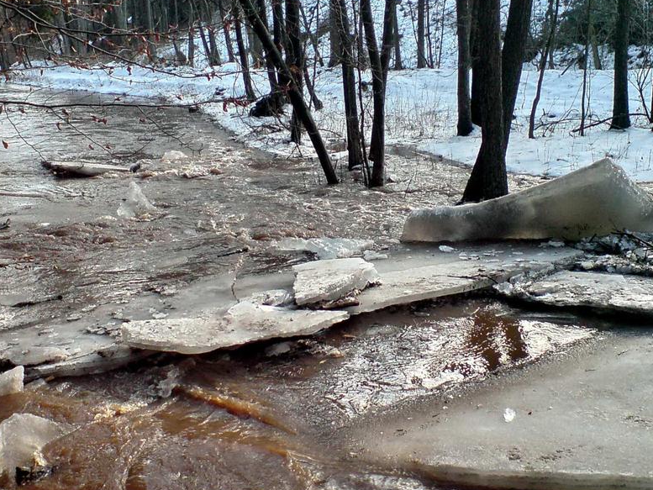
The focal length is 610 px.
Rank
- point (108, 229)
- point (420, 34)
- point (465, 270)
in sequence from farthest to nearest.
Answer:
point (420, 34)
point (108, 229)
point (465, 270)

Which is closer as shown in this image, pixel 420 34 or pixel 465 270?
pixel 465 270

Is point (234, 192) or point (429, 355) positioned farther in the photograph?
point (234, 192)

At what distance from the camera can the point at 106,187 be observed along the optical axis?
10.1m

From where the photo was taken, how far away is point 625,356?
3.84 metres

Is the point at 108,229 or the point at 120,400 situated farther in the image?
the point at 108,229

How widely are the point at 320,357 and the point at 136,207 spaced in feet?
16.6

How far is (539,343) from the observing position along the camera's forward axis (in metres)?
4.21

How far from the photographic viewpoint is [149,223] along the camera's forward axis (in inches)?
311

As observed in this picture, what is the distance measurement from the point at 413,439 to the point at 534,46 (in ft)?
72.8

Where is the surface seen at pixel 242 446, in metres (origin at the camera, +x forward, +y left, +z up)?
(3.31, 0.46, -1.09)

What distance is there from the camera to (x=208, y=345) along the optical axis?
410 centimetres

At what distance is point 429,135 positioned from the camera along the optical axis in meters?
14.8

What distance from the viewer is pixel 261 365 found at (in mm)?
4167

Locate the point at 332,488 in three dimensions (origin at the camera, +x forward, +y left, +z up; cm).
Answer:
(295, -3, -118)

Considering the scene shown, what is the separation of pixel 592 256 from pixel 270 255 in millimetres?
3151

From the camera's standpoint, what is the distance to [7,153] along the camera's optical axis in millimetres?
13415

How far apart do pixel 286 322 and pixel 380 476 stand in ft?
5.28

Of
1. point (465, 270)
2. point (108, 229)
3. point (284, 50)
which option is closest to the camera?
point (465, 270)

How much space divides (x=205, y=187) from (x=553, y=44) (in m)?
18.8

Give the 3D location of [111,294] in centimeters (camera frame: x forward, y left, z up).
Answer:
(536, 189, -44)

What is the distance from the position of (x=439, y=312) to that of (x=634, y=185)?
2732 millimetres

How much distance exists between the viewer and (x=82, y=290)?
5487 mm
